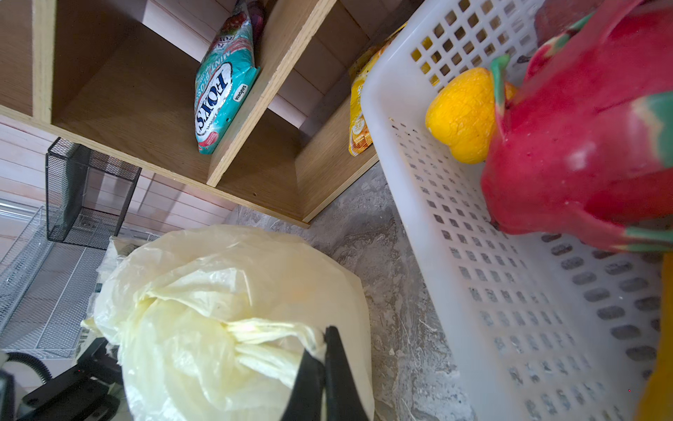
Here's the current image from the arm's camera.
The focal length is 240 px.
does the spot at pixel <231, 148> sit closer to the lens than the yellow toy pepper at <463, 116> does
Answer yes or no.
No
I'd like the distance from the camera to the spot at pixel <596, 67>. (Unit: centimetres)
10.0 centimetres from the camera.
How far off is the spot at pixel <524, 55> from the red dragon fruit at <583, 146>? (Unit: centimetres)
It's about 13.7 centimetres.
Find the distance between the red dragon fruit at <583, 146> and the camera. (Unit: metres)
0.102 metres, roughly.
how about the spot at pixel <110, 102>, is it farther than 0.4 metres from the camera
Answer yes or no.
No
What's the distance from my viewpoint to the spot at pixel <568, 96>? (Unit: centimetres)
The camera is 10.6 centimetres from the spot at pixel <568, 96>.
